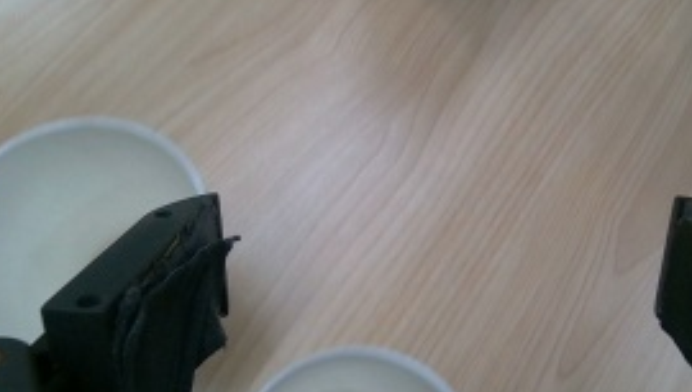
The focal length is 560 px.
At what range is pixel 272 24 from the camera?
291 mm

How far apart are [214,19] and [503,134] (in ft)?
0.516

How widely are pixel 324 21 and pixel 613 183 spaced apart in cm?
17.0

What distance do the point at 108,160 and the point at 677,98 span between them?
282 mm

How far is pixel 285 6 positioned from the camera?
0.295 meters

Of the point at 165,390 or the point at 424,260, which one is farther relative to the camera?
the point at 424,260

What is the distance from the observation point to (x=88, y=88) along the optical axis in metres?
0.270

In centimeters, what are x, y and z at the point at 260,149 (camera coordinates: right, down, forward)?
(-3.9, -2.1, 26.5)

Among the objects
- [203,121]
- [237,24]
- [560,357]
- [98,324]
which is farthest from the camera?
[237,24]

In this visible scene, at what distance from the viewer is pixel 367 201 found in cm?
25.9

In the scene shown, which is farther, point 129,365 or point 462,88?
point 462,88

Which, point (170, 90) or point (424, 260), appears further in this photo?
point (170, 90)

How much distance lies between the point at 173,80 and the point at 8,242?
11.8 centimetres

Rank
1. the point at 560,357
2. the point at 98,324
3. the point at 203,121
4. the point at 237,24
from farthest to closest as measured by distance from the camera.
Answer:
the point at 237,24 > the point at 203,121 > the point at 560,357 > the point at 98,324

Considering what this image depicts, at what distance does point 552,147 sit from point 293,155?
0.425ft

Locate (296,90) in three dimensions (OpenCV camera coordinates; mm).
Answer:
(-24, -51, 278)

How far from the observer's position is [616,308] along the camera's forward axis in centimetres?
24.8

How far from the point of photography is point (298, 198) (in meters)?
0.257

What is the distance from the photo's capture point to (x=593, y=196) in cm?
26.8

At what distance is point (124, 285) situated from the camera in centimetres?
7.1

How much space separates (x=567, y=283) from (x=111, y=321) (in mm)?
227

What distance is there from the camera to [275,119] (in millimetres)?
271

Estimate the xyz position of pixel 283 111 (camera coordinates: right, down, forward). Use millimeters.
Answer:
(-30, -40, 273)
